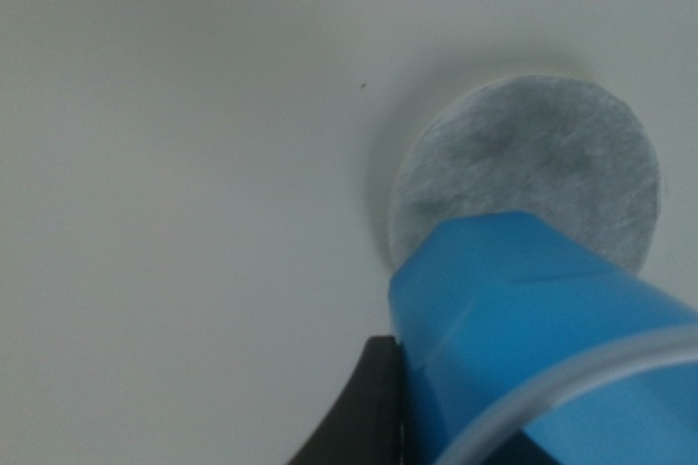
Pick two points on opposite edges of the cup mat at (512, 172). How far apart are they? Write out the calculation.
Real size ≈ 8.5 cm
Endpoints: (401, 170), (659, 175)
Size in pixels = √((659 − 401)² + (175 − 170)²) = 258 px
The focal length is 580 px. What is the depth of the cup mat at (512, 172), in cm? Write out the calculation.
Depth = focal length × real size ÷ size in pixels = 580 × 8.5 ÷ 258 = 19.1 cm
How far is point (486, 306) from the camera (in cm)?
15.1
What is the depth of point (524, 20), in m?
0.183
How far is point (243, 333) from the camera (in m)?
0.192
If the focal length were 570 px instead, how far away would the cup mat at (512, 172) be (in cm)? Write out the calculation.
Depth = focal length × real size ÷ size in pixels = 570 × 8.5 ÷ 258 = 18.8 cm
